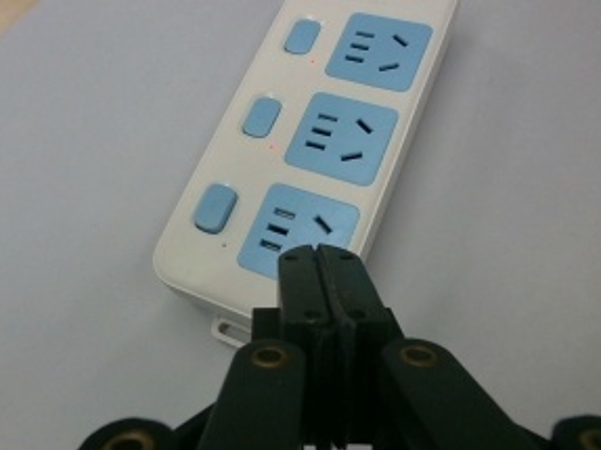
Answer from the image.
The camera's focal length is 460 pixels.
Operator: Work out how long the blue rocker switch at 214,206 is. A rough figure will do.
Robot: 2 cm
